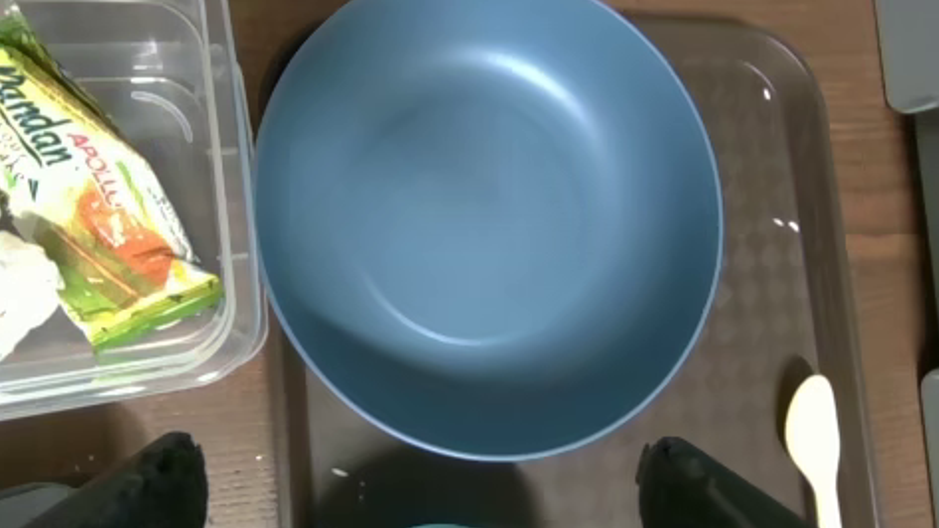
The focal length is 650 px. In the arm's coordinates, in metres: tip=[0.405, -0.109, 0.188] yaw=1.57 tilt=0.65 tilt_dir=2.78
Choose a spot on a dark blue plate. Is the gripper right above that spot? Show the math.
Dark blue plate: pixel (489, 191)
Where the gripper would land: (301, 383)
Gap right in the image ≈ 0.085 m
Gap up in the image ≈ 0.090 m
Image right, in the arm's axes = (cos(yaw), sin(yaw)) = (cos(1.57), sin(1.57)) = (0.001, 1.000)
Image up, in the arm's axes = (-sin(yaw), cos(yaw)) = (-1.000, 0.001)
Move = gap right × image right + gap up × image up = 0.085 × (0.001, 1.000) + 0.090 × (-1.000, 0.001) = (-0.090, 0.085) m
New position = tip + move = (0.405, -0.109) + (-0.090, 0.085) = (0.315, -0.024) m
Length of the move = √((-0.090)² + 0.085²) = 0.124 m
Lined up (within 0.02 m)? 0.124 ≥ 0.02, so no
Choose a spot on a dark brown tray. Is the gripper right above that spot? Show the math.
Dark brown tray: pixel (366, 487)
Where the gripper would land: (301, 383)
Gap right in the image ≈ 0.030 m
Gap up in the image ≈ -0.045 m
Image right, in the arm's axes = (cos(yaw), sin(yaw)) = (cos(1.57), sin(1.57)) = (0.001, 1.000)
Image up, in the arm's axes = (-sin(yaw), cos(yaw)) = (-1.000, 0.001)
Move = gap right × image right + gap up × image up = 0.030 × (0.001, 1.000) + (-0.045) × (-1.000, 0.001) = (0.045, 0.030) m
New position = tip + move = (0.405, -0.109) + (0.045, 0.030) = (0.450, -0.079) m
Length of the move = √(0.045² + 0.030²) = 0.054 m
Lined up (within 0.02 m)? 0.054 ≥ 0.02, so no
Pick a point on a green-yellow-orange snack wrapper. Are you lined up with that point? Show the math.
Green-yellow-orange snack wrapper: pixel (66, 175)
Where the gripper would land: (301, 383)
Gap right in the image ≈ -0.094 m
Gap up in the image ≈ 0.080 m
Image right, in the arm's axes = (cos(yaw), sin(yaw)) = (cos(1.57), sin(1.57)) = (0.001, 1.000)
Image up, in the arm's axes = (-sin(yaw), cos(yaw)) = (-1.000, 0.001)
Move = gap right × image right + gap up × image up = -0.094 × (0.001, 1.000) + 0.080 × (-1.000, 0.001) = (-0.080, -0.094) m
New position = tip + move = (0.405, -0.109) + (-0.080, -0.094) = (0.325, -0.203) m
Length of the move = √((-0.080)² + (-0.094)²) = 0.123 m
Lined up (within 0.02 m)? 0.123 ≥ 0.02, so no
